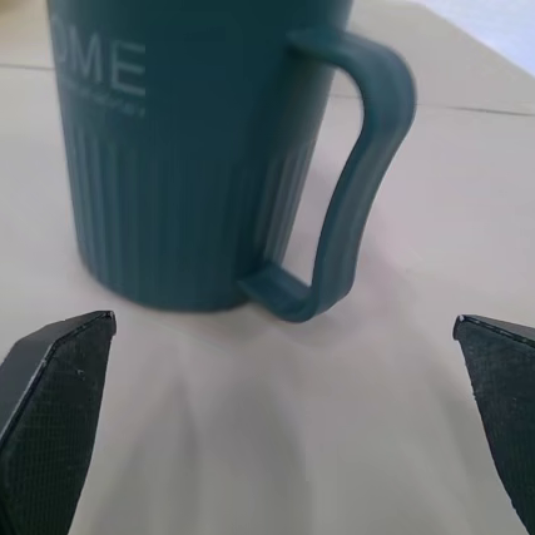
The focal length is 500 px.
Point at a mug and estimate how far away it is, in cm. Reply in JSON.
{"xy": [229, 124], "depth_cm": 12.1}
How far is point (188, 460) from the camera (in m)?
0.12
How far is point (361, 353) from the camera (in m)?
0.16
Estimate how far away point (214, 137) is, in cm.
12.3
